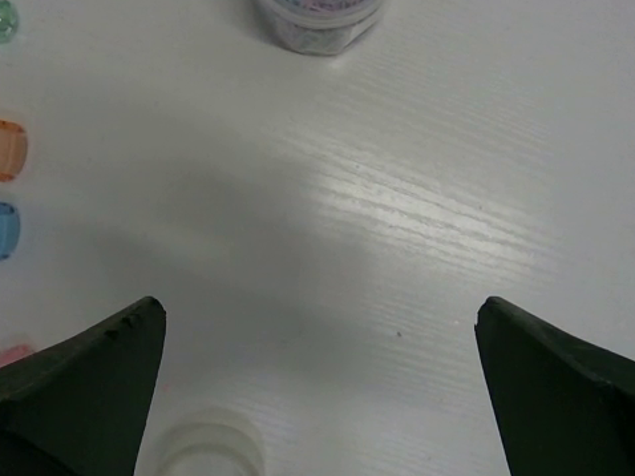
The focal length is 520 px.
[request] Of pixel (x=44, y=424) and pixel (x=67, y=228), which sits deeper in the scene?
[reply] Pixel (x=67, y=228).
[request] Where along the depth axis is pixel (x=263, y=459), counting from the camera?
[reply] 0.255 meters.
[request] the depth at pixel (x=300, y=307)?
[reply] 0.249 meters.
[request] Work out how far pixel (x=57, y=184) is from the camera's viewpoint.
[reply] 0.238 meters.
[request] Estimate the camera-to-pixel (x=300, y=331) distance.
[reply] 0.250 meters.
